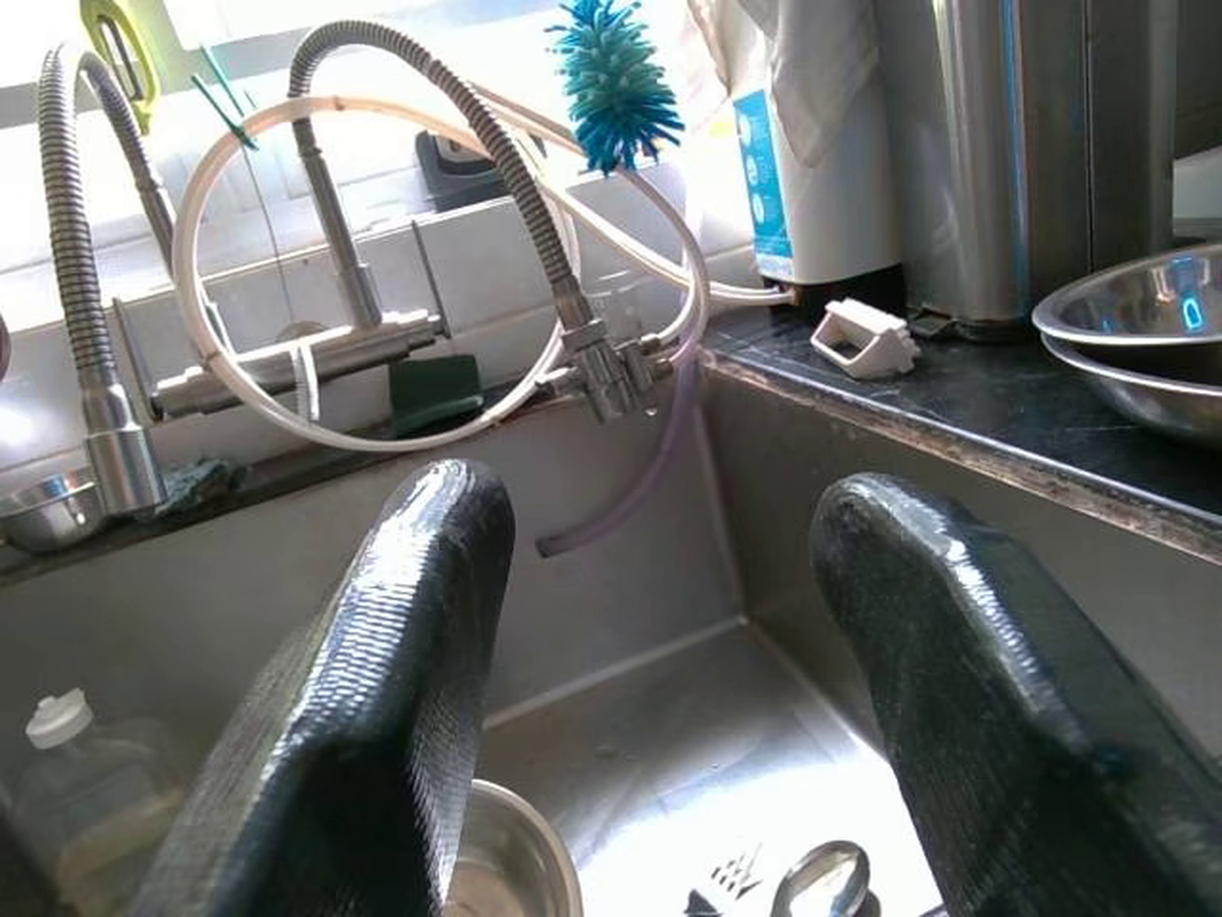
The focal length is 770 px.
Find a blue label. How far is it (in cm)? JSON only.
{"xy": [753, 123], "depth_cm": 49.1}
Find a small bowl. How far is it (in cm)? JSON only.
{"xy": [52, 514], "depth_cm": 46.8}
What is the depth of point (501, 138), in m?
0.386
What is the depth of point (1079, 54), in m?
0.346
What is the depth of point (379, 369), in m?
0.528
